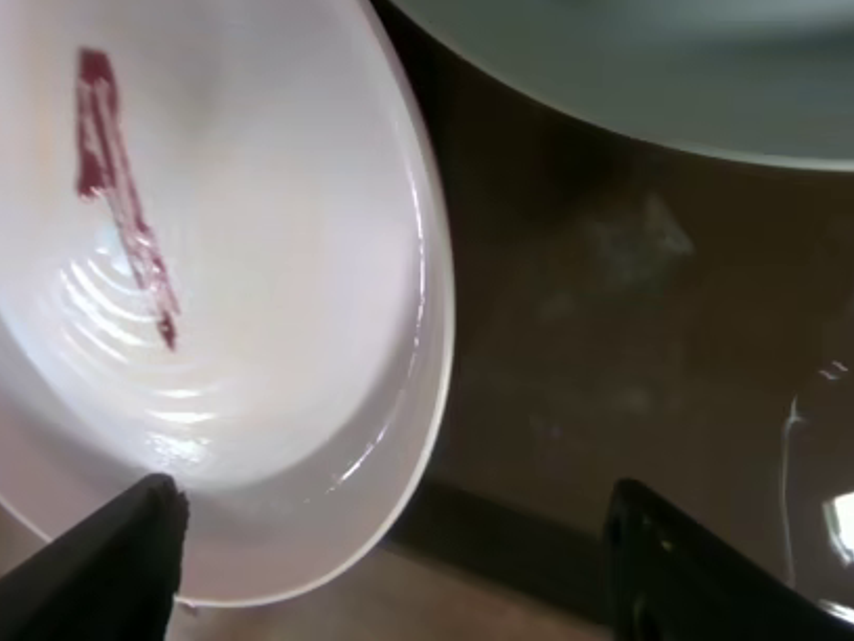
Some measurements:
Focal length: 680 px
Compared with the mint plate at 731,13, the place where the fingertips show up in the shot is lower.
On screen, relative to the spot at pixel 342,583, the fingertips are higher.
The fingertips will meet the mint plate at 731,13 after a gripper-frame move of 5 cm right, 6 cm up and 4 cm forward.
